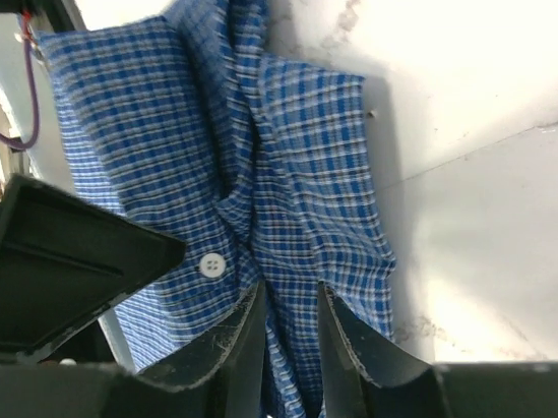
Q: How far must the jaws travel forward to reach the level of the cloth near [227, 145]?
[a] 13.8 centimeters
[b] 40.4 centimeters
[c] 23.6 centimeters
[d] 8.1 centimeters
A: [d]
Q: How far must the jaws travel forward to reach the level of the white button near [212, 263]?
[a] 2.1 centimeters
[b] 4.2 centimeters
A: [b]
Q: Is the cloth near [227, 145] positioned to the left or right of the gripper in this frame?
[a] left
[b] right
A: [a]
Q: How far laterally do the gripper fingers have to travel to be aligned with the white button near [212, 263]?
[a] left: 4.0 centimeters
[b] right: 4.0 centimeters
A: [a]
